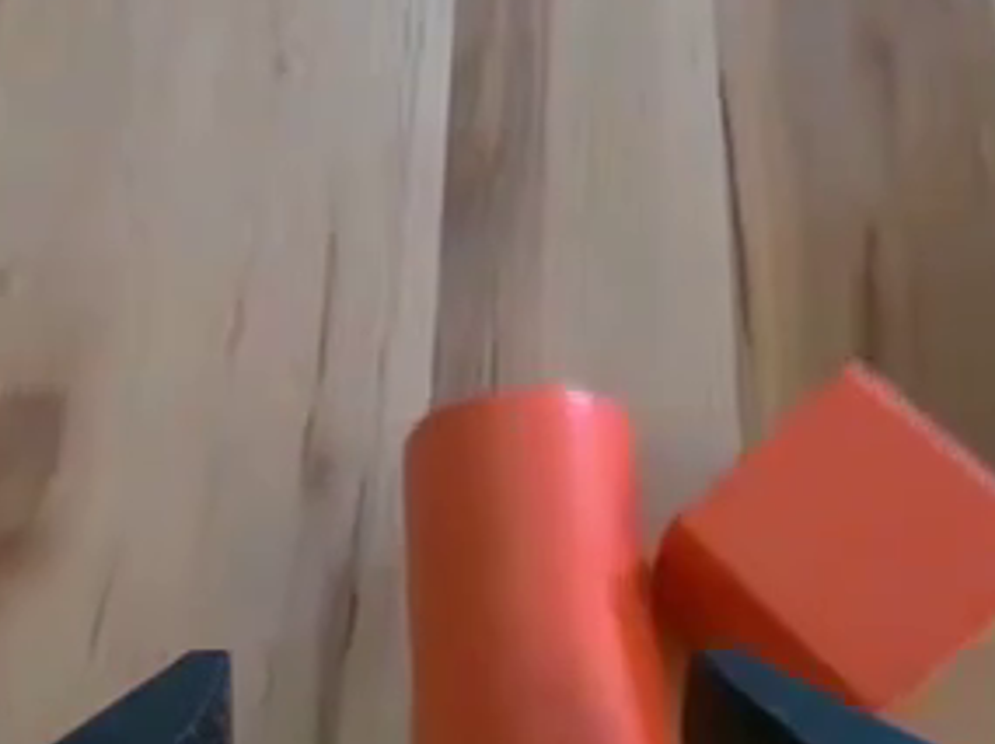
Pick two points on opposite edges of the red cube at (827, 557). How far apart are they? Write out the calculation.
Physical span ≈ 3.0 cm
Edge pixels: (737, 463), (937, 672)
Apparent span = √((937 - 737)² + (672 - 463)²) = 289 px
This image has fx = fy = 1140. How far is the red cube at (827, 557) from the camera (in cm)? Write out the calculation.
Depth = focal length × physical span / apparent span = 1140 × 3.0 / 289 = 11.8 cm
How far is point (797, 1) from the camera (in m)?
0.188
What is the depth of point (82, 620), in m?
0.162
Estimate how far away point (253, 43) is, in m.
0.201
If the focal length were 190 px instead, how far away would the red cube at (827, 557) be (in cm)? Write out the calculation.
Depth = focal length × physical span / apparent span = 190 × 3.0 / 289 = 2.0 cm
